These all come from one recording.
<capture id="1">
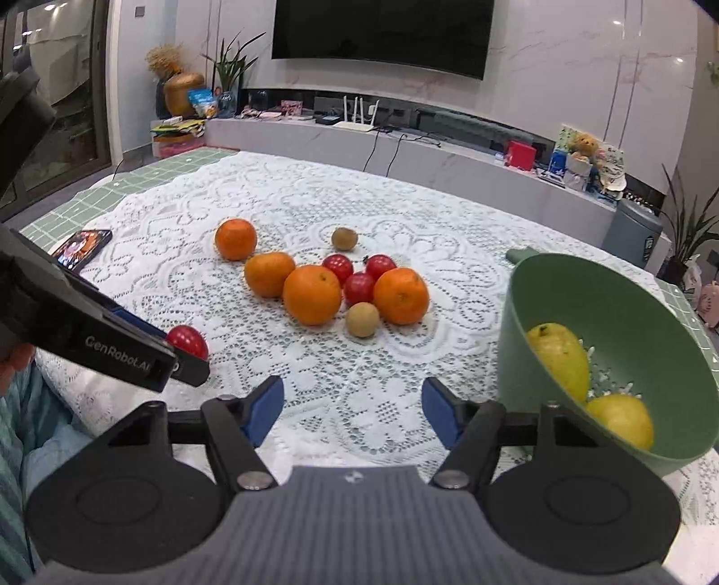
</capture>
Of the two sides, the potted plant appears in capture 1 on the left.
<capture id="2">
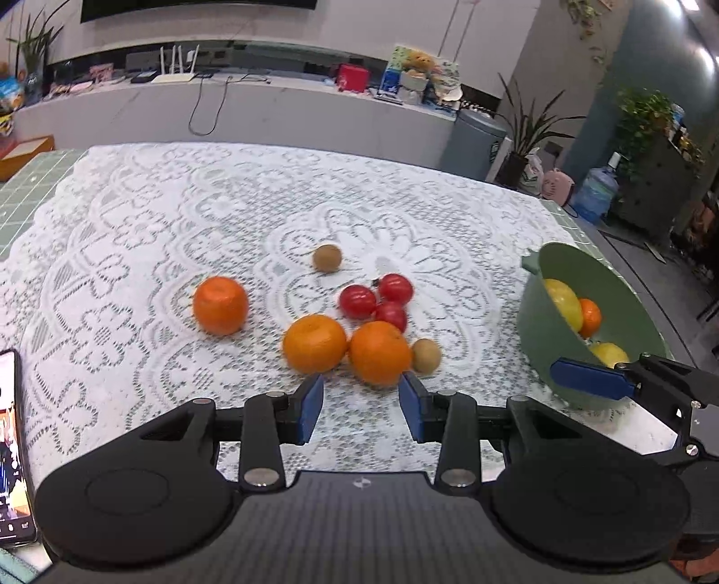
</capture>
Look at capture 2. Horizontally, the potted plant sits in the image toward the right.
